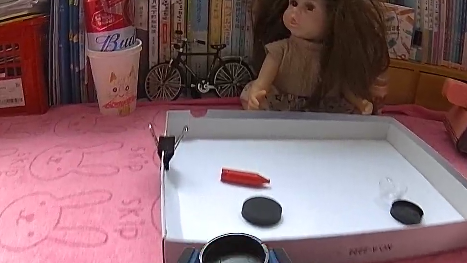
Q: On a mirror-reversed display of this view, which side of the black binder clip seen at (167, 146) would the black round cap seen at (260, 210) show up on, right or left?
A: left
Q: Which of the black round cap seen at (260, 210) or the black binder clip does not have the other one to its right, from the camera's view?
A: the black round cap
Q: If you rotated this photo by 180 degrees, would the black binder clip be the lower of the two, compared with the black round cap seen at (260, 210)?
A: yes
